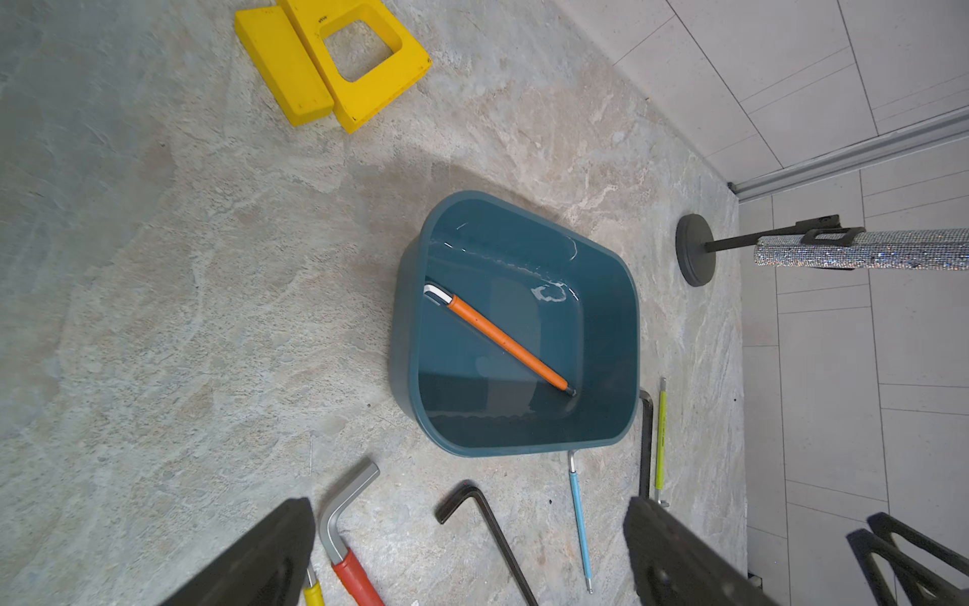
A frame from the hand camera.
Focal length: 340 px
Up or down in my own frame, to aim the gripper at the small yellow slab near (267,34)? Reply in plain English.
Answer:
Move up.
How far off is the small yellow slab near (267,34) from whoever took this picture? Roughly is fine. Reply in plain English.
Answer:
Its depth is about 21 cm.
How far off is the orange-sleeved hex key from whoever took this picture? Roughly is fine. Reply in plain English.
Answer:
Its depth is about 27 cm.
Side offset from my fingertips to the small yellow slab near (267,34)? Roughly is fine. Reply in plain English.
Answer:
Around 12 cm to the left.
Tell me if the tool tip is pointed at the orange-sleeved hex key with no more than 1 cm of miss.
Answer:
Nope
